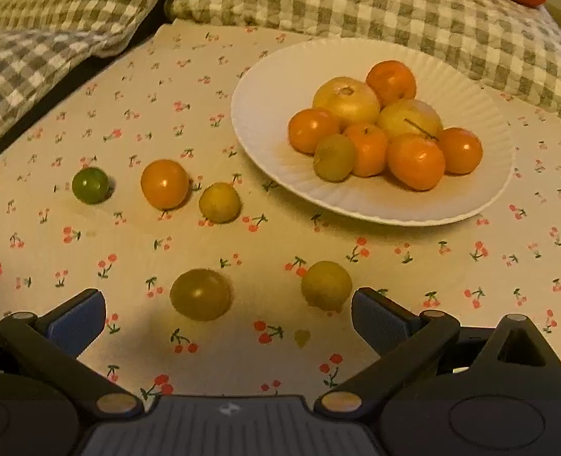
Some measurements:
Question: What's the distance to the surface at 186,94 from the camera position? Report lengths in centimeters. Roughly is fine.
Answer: approximately 33 cm

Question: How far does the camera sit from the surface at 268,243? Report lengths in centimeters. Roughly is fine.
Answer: approximately 24 cm

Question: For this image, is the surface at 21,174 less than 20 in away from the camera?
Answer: yes

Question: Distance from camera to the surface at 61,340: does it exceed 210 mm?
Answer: no

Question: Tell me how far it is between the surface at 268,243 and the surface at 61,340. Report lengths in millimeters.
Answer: approximately 163 mm

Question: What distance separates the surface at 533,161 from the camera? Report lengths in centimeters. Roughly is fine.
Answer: approximately 30 cm

